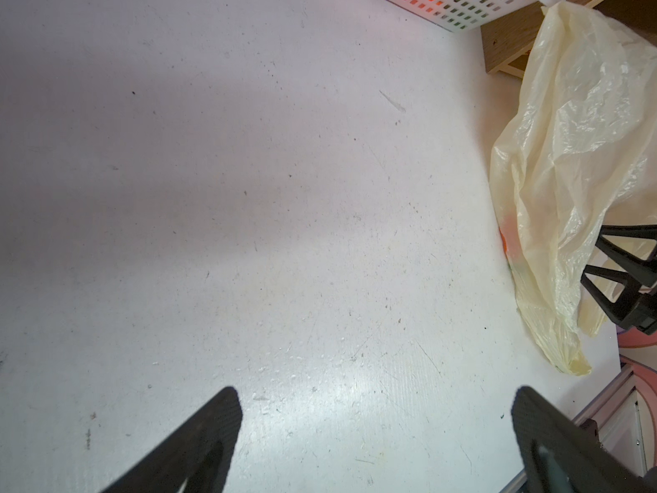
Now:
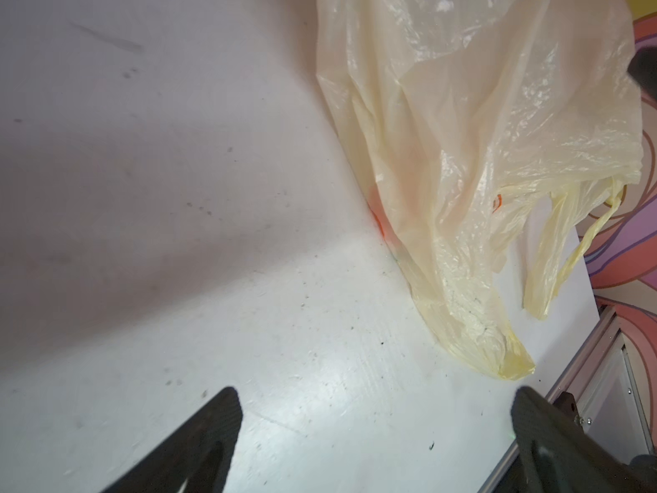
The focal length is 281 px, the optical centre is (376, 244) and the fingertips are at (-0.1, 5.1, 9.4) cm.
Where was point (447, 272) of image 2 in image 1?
[558, 281]
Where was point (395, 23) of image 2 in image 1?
[560, 131]
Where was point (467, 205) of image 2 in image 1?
[581, 241]
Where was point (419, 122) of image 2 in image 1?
[560, 186]
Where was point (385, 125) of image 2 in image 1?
[531, 184]
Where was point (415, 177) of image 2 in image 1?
[543, 219]
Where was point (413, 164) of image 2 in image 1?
[542, 210]
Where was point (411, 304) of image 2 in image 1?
[513, 303]
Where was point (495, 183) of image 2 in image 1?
[599, 232]
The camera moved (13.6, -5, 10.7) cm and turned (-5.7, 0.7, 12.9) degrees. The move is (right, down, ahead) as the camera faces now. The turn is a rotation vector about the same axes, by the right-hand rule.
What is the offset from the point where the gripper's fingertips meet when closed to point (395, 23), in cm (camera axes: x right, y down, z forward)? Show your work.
Match in image 1: (560, 131)
Lens distortion: small
With the camera's turn undone = (560, 131) rotated by (5.7, -0.7, -12.9) degrees = (531, 58)
Shift in x = 531 - 395 = 136 px
Pixels from centre = 531 - 376 = 155 px
Depth = (focal length × move right - pixels from centre × move ahead) / shift = (281 × 13.6 - 155 × 10.7) / 136 = (3821.6 - 1658.5) / 136 = 2163.1 / 136 = 15.9 cm
Right of the camera ≈ 1.0 cm
Down from the camera ≈ -11.7 cm
From the fingertips = (right, down, depth) - fingertips = (1.0, -11.7, 15.9) - (-0.1, 5.1, 9.4) = (1.1, -16.8, 6.5) cm
Would closing now pinch that exact spot? no
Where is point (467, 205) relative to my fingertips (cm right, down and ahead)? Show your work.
Match in image 1: (581, 241)
Lens distortion: small
With the camera's turn undone = (581, 241) rotated by (5.7, -0.7, -12.9) degrees = (570, 168)
Shift in x = 570 - 467 = 103 px
Pixels from centre = 570 - 376 = 194 px
Depth = (focal length × move right - pixels from centre × move ahead) / shift = (281 × 13.6 - 194 × 10.7) / 103 = (3821.6 - 2075.8) / 103 = 1745.8 / 103 = 16.9 cm
Right of the camera = (x - centre x) × depth / focal length = (467 - 376) × 16.9 / 281 = 5.5 cm
Down from the camera = (y - centre y) × depth / focal length = (205 - 244) × 16.9 / 281 = -2.3 cm
From the fingertips = (right, down, depth) - fingertips = (5.5, -2.3, 16.9) - (-0.1, 5.1, 9.4) = (5.6, -7.4, 7.5) cm
Would closing now pinch that exact spot? no
